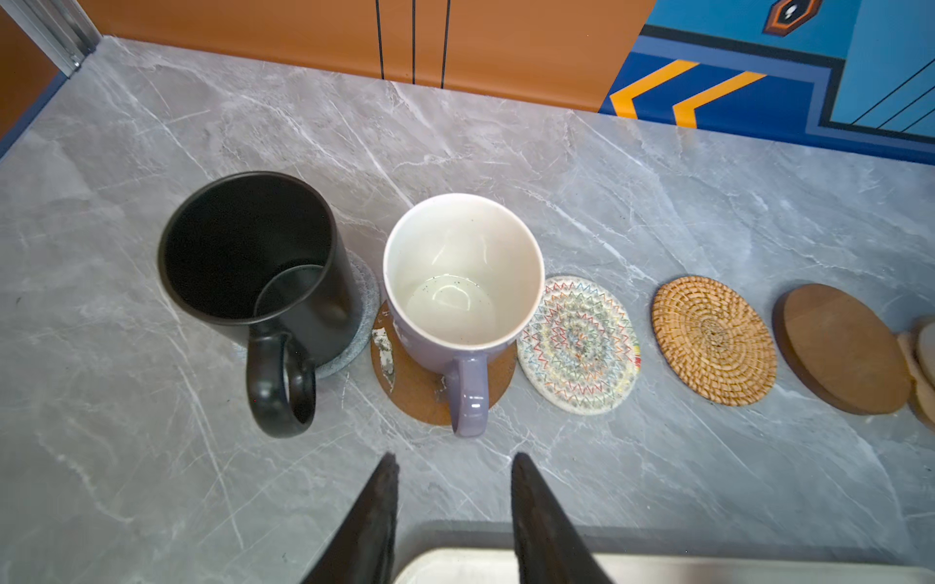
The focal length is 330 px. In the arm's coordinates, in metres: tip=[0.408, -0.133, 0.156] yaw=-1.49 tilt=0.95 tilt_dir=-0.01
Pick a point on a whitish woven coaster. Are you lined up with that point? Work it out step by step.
Whitish woven coaster: at (576, 345)
Going straight down, the gripper lands at: (424, 472)
Gap right in the image ≈ 0.117 m
Gap up in the image ≈ 0.083 m
Image right, in the arm's axes = (cos(yaw), sin(yaw)) = (cos(-1.49), sin(-1.49)) = (0.081, -0.997)
Image up, in the arm's axes = (-sin(yaw), cos(yaw)) = (0.997, 0.081)
Move = gap right × image right + gap up × image up = 0.117 × (0.081, -0.997) + 0.083 × (0.997, 0.081) = (0.092, -0.110) m
Goal = tip + move = (0.408, -0.133) + (0.092, -0.110) = (0.500, -0.243) m
Distance to move = √(0.092² + (-0.110)²) = 0.143 m
Lined up (within 0.02 m)? 0.143 ≥ 0.02, so no
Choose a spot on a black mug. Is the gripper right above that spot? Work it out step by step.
Black mug: at (254, 268)
Going straight down, the gripper lands at: (424, 472)
Gap right in the image ≈ -0.122 m
Gap up in the image ≈ 0.116 m
Image right, in the arm's axes = (cos(yaw), sin(yaw)) = (cos(-1.49), sin(-1.49)) = (0.081, -0.997)
Image up, in the arm's axes = (-sin(yaw), cos(yaw)) = (0.997, 0.081)
Move = gap right × image right + gap up × image up = -0.122 × (0.081, -0.997) + 0.116 × (0.997, 0.081) = (0.106, 0.131) m
Goal = tip + move = (0.408, -0.133) + (0.106, 0.131) = (0.514, -0.002) m
Distance to move = √(0.106² + 0.131²) = 0.169 m
Lined up (within 0.02 m)? 0.169 ≥ 0.02, so no
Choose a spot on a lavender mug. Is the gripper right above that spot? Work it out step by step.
Lavender mug: at (462, 256)
Going straight down, the gripper lands at: (424, 472)
Gap right in the image ≈ 0.019 m
Gap up in the image ≈ 0.128 m
Image right, in the arm's axes = (cos(yaw), sin(yaw)) = (cos(-1.49), sin(-1.49)) = (0.081, -0.997)
Image up, in the arm's axes = (-sin(yaw), cos(yaw)) = (0.997, 0.081)
Move = gap right × image right + gap up × image up = 0.019 × (0.081, -0.997) + 0.128 × (0.997, 0.081) = (0.129, -0.009) m
Goal = tip + move = (0.408, -0.133) + (0.129, -0.009) = (0.537, -0.142) m
Distance to move = √(0.129² + (-0.009)²) = 0.129 m
Lined up (within 0.02 m)? 0.129 ≥ 0.02, so no
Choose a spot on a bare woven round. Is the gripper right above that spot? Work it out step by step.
Bare woven round: at (712, 333)
Going straight down, the gripper lands at: (424, 472)
Gap right in the image ≈ 0.243 m
Gap up in the image ≈ 0.097 m
Image right, in the arm's axes = (cos(yaw), sin(yaw)) = (cos(-1.49), sin(-1.49)) = (0.081, -0.997)
Image up, in the arm's axes = (-sin(yaw), cos(yaw)) = (0.997, 0.081)
Move = gap right × image right + gap up × image up = 0.243 × (0.081, -0.997) + 0.097 × (0.997, 0.081) = (0.116, -0.234) m
Goal = tip + move = (0.408, -0.133) + (0.116, -0.234) = (0.524, -0.367) m
Distance to move = √(0.116² + (-0.234)²) = 0.261 m
Lined up (within 0.02 m)? 0.261 ≥ 0.02, so no
